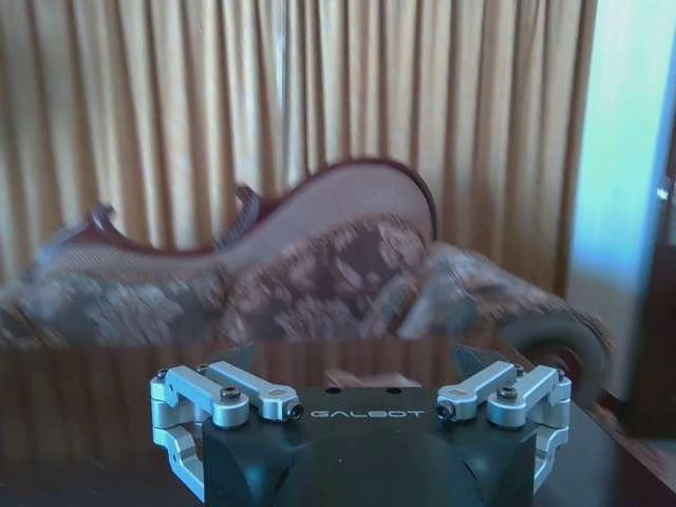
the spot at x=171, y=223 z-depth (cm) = 221
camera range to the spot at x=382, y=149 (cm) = 224
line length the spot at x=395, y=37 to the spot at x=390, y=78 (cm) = 20
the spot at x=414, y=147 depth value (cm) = 226
